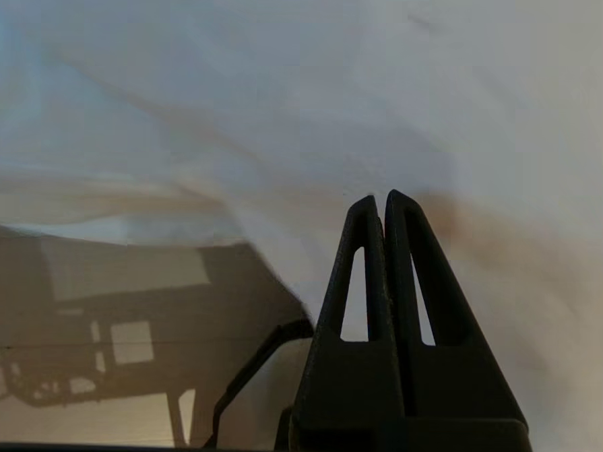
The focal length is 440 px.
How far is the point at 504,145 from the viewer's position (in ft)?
0.64

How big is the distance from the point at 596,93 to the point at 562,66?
23 millimetres

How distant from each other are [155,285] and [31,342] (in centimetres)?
23.9

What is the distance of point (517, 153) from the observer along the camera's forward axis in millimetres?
197

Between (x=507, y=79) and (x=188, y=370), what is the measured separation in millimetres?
798

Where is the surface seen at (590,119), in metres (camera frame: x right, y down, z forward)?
(0.142, -0.052, 0.202)

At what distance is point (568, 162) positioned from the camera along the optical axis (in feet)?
0.66

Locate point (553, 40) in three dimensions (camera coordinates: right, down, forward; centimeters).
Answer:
(11.7, -8.7, 19.3)

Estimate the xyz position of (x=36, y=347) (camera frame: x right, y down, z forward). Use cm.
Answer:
(-47.0, 21.8, 82.7)

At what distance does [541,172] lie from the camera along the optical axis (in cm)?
19.9

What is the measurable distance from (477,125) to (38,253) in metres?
0.82

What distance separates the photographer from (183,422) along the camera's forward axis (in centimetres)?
86.1

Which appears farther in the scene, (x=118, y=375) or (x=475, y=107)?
(x=118, y=375)

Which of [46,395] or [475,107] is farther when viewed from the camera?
[46,395]

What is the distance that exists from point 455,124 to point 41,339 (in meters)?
0.86

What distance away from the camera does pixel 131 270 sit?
0.82m

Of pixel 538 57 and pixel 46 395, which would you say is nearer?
pixel 538 57

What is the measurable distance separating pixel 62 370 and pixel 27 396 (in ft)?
0.26

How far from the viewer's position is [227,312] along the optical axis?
2.751 ft

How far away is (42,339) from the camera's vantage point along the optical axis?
826mm

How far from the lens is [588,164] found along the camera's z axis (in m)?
0.20
